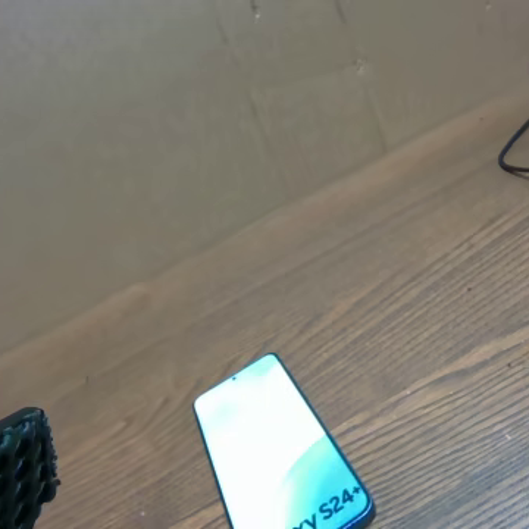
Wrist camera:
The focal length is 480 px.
In gripper coordinates, how is the phone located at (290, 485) offset from the fingertips (centimetres)? -> Right 0.3 cm; down 15.8 cm; forward 11.6 cm.
